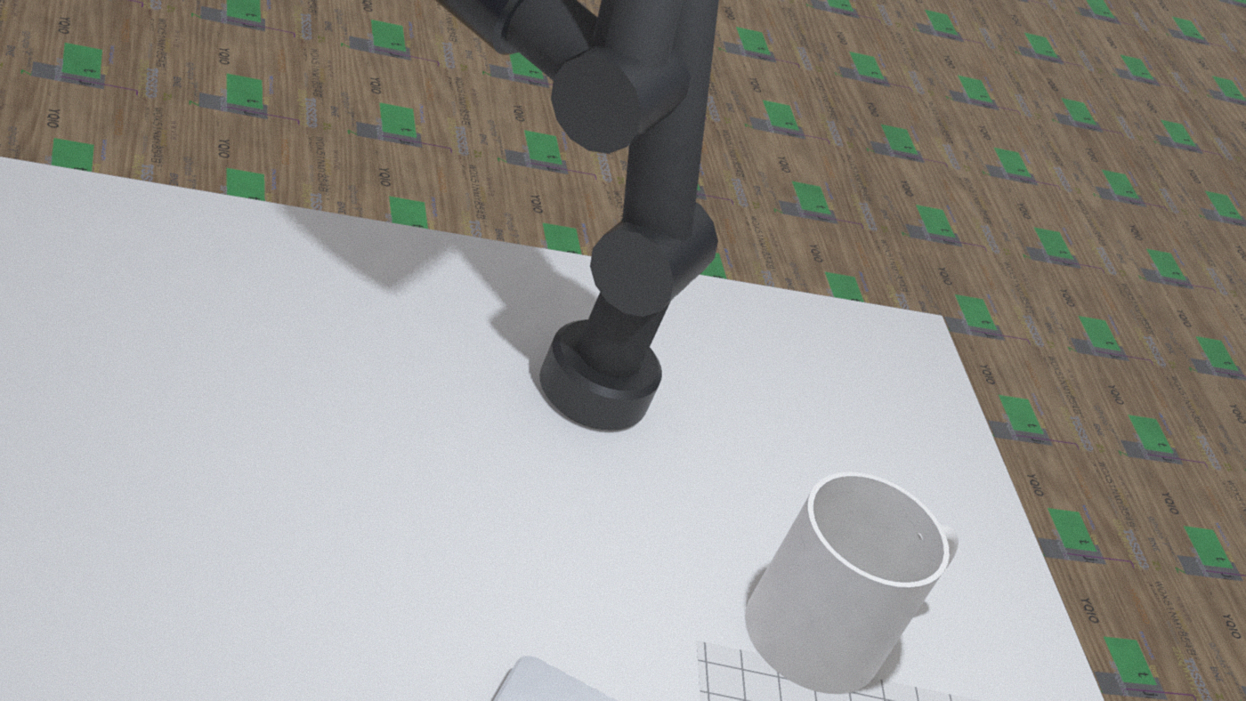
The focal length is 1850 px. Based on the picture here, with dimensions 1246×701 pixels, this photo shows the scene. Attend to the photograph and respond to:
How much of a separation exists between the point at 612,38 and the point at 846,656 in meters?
0.371

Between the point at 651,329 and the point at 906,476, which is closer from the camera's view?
the point at 651,329

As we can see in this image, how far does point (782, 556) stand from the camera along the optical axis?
1.058 m

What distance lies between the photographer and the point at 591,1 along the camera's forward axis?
3.193 m

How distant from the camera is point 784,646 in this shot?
3.478 feet

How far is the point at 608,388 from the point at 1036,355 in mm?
1800

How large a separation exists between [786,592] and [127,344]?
1.352ft

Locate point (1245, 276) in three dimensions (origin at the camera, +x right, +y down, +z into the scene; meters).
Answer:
(1.093, -0.130, 3.246)

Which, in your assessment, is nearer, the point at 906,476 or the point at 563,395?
the point at 563,395

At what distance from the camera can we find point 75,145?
8.001ft

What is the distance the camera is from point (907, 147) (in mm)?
3184

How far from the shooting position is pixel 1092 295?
302.3cm

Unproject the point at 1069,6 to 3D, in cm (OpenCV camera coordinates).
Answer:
(93.1, -71.8, 385.9)

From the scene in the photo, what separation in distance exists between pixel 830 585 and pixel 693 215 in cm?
23.8

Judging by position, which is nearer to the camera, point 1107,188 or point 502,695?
point 502,695

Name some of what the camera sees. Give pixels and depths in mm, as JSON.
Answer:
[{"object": "mug", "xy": [837, 602], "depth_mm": 1027}]

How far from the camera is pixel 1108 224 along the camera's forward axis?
3.219 metres

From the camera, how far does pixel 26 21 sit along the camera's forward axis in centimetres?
260.5
